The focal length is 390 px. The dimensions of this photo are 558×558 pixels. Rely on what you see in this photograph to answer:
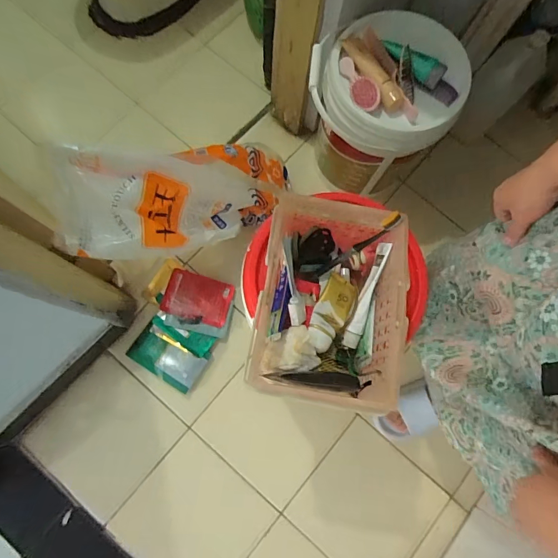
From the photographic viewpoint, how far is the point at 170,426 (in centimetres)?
100.6

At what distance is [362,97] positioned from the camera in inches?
31.22

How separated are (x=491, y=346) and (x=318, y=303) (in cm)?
26.7

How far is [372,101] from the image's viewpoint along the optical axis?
31.15 inches

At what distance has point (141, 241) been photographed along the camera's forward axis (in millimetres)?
786

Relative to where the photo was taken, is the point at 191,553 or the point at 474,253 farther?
the point at 191,553

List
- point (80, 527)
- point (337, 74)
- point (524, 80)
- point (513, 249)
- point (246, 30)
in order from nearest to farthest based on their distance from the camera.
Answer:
point (513, 249), point (337, 74), point (80, 527), point (524, 80), point (246, 30)

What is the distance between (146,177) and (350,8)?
73.7 centimetres

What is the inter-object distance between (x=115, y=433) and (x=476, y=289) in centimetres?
93.1

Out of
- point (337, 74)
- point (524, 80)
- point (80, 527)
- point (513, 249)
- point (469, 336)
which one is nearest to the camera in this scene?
point (513, 249)

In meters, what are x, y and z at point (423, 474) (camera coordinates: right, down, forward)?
(0.366, 0.497, 0.994)

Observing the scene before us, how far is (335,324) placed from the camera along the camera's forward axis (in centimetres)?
57.0

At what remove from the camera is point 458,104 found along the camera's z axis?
804 mm

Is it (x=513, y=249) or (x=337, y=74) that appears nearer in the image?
(x=513, y=249)

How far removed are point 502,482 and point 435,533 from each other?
460mm

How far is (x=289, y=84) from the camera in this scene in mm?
1089

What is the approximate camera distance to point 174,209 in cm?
84.0

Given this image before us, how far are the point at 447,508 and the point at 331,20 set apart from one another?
50.61 inches

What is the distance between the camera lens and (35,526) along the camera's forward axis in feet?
2.976

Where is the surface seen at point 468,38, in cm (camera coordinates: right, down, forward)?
(51.7, -65.6, 106.8)

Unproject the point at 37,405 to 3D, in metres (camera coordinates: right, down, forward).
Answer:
(-0.604, 0.315, 0.967)

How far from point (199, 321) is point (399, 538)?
723 mm

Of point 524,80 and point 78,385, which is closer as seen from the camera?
point 78,385
